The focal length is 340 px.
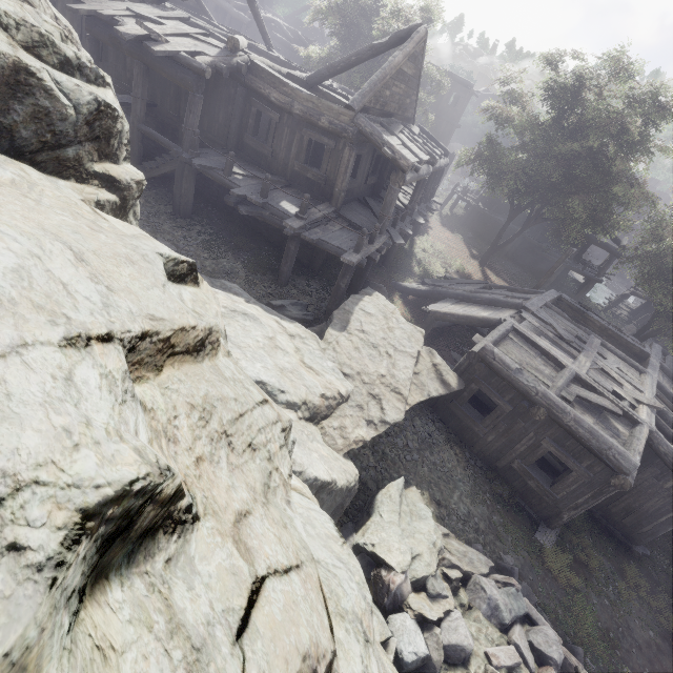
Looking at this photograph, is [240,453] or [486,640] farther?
[486,640]

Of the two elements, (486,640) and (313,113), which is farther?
(313,113)

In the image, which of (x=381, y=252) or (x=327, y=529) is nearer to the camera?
(x=327, y=529)

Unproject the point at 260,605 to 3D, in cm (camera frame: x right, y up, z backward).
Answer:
(-35, -125, -156)

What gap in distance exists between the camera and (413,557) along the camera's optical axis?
21.2 feet

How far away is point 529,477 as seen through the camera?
952 centimetres

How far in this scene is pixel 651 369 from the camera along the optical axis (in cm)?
1293

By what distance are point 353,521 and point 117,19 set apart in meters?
15.9

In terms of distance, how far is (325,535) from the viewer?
2.87 m

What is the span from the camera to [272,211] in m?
11.3

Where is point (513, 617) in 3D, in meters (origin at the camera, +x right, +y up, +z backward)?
(3.48, -5.53, -6.62)

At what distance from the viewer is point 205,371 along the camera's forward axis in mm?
2566

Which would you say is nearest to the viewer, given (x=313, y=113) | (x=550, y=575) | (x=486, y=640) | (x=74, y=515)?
(x=74, y=515)

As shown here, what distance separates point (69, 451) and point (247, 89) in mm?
14779

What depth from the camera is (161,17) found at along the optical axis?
459 inches

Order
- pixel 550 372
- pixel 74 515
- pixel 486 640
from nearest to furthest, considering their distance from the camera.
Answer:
pixel 74 515, pixel 486 640, pixel 550 372

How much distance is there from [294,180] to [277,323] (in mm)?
7166

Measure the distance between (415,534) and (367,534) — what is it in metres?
1.13

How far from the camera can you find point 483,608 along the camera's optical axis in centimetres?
656

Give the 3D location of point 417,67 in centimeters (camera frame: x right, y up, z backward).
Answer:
(340, 1120, -1402)

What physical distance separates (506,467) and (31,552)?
37.2 feet

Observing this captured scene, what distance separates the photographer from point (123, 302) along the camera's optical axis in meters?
2.10

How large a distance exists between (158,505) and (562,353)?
12485 mm
